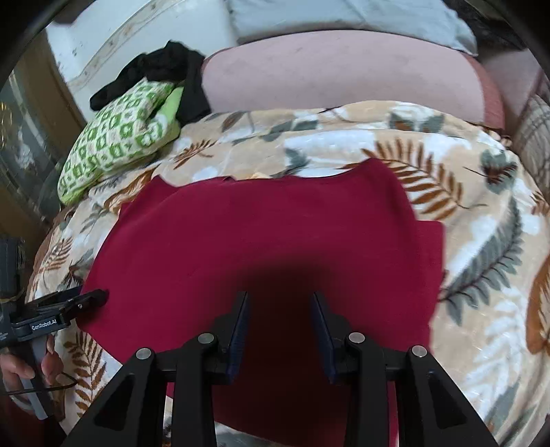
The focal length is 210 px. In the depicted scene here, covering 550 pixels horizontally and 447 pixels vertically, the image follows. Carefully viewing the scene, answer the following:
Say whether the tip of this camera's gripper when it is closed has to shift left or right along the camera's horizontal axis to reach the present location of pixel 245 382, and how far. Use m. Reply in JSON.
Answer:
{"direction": "left", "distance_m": 0.020}

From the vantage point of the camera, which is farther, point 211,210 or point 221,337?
point 211,210

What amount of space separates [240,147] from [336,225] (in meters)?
0.206

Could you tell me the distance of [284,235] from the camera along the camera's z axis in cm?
17.8

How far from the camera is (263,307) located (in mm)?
137

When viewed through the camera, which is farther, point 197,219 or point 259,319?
point 197,219

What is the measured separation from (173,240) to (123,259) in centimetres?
7.8

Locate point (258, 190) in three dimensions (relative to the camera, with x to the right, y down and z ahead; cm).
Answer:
(-1.9, -5.6, 21.7)

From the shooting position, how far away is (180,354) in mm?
63

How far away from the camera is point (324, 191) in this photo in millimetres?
205

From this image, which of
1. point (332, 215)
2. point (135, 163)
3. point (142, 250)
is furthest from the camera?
point (135, 163)

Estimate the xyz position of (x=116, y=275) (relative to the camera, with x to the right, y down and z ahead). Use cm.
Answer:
(-19.1, 3.7, 19.8)

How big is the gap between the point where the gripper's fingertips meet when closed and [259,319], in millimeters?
18

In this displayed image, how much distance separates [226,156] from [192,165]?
0.213ft

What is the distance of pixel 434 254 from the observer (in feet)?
0.452

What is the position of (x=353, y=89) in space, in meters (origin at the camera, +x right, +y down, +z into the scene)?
(0.142, -0.284, 0.294)

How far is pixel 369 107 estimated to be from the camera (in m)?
0.289

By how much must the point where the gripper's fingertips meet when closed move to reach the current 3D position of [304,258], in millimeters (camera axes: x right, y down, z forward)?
(20, -26, 31)

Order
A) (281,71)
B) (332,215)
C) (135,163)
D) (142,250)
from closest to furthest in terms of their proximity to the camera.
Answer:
(332,215) < (142,250) < (281,71) < (135,163)

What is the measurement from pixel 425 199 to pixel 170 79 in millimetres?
633

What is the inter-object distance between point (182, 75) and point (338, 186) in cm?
53.2

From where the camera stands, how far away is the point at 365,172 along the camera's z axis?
191 mm

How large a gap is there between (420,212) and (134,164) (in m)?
0.588

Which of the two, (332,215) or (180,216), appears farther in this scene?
(180,216)

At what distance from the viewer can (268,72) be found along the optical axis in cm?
32.1

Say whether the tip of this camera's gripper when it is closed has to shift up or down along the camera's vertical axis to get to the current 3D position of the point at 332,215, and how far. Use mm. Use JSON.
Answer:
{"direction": "up", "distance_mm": 62}

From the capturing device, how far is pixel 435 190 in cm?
20.1
